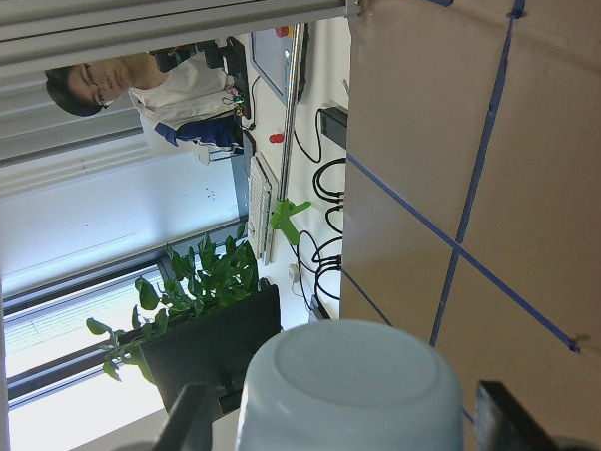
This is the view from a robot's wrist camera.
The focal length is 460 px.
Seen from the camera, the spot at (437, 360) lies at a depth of 132 mm.
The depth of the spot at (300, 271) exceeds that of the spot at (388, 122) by 718 mm.
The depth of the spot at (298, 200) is 1136 mm.
